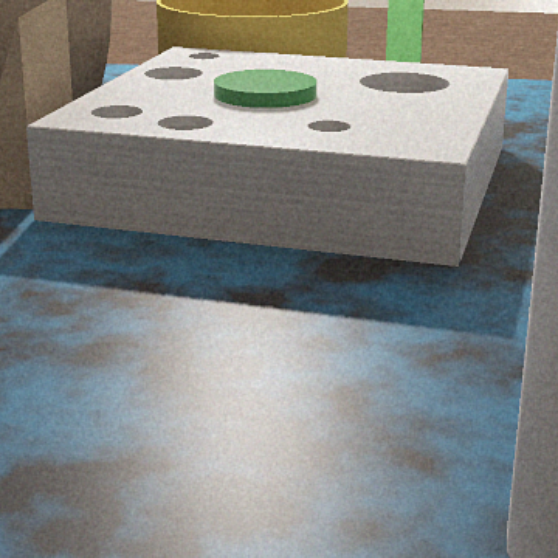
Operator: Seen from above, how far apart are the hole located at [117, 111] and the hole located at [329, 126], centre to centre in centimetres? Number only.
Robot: 9.0
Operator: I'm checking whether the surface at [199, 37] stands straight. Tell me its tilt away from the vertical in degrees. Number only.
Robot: 0
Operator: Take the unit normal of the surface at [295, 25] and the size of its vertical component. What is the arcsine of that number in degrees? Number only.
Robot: 0
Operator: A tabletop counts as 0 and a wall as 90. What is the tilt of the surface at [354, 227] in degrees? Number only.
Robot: 90
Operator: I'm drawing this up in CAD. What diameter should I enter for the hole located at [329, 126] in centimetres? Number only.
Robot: 1.8
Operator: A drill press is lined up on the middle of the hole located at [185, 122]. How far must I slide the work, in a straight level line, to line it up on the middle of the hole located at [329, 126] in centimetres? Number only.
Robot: 5.8
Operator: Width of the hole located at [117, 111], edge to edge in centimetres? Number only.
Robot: 2.1
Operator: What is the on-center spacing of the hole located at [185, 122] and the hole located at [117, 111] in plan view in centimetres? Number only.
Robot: 3.4
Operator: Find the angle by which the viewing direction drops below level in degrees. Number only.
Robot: 23
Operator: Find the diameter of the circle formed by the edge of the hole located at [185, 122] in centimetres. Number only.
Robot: 2.3
